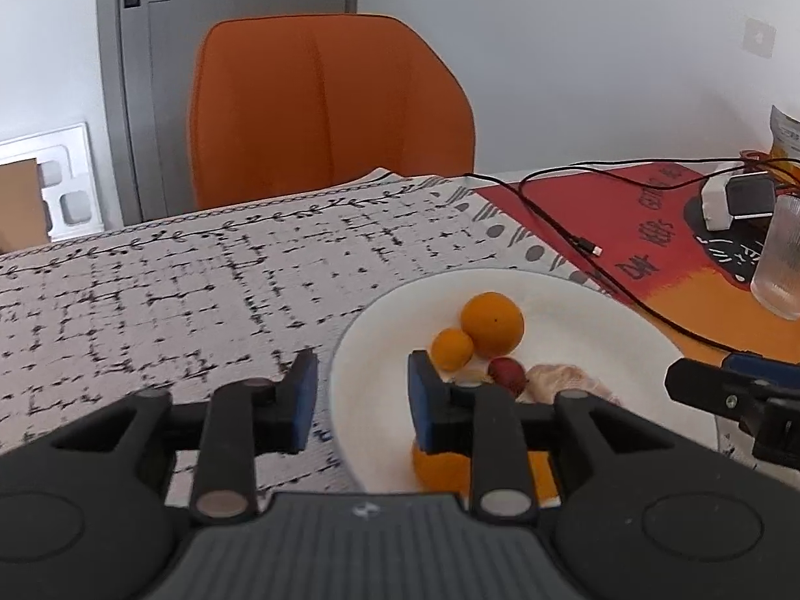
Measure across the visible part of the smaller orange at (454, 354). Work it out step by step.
Physical span ≈ 2.3 cm
Edge pixels: (435, 336), (465, 365)
Span in the image = √((465 - 435)² + (365 - 336)²) = 42 px
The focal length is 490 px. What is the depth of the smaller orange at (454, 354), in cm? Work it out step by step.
Distance = focal length · physical span / span in the image = 490 · 2.3 / 42 = 26.8 cm
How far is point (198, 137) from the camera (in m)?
0.56
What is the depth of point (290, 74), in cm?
66.8
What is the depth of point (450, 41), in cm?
119.4
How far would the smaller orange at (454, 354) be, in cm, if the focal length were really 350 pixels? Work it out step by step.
Distance = focal length · physical span / span in the image = 350 · 2.3 / 42 = 19.2 cm
